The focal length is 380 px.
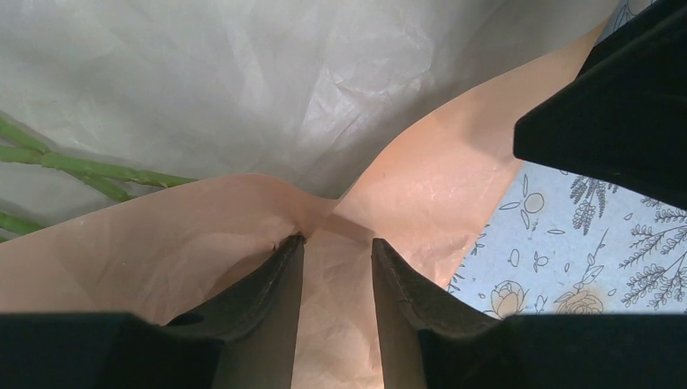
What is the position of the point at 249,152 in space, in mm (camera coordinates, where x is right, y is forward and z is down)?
(-35, 142, -16)

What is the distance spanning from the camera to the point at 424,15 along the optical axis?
0.140 metres

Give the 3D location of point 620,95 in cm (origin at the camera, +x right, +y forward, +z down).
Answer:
(6.7, 9.0, -2.4)

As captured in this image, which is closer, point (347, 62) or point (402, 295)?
point (402, 295)

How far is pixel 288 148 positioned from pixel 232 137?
2.1 cm

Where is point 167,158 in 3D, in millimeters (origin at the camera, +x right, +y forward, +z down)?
(-64, 139, -13)

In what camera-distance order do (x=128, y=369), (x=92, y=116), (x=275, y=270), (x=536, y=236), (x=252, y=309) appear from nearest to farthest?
(x=128, y=369)
(x=252, y=309)
(x=275, y=270)
(x=92, y=116)
(x=536, y=236)

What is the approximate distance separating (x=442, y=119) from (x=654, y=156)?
0.066 meters

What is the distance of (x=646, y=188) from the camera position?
0.094m

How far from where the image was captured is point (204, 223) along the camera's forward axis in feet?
0.461

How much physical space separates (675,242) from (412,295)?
168 millimetres

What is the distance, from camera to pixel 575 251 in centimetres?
17.2

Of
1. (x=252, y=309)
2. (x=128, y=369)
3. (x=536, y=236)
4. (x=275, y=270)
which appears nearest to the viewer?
(x=128, y=369)

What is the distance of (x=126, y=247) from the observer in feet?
0.442

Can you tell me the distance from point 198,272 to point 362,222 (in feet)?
0.217

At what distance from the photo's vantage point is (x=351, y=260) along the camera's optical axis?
0.156m

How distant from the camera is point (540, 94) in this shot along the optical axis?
0.147 metres

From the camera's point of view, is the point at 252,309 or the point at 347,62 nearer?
the point at 252,309

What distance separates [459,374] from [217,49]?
0.416 feet

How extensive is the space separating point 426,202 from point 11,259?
144 mm

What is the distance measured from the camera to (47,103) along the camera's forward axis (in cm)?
13.0

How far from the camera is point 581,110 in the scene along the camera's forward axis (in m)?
0.098

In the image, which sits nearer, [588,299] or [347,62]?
[347,62]
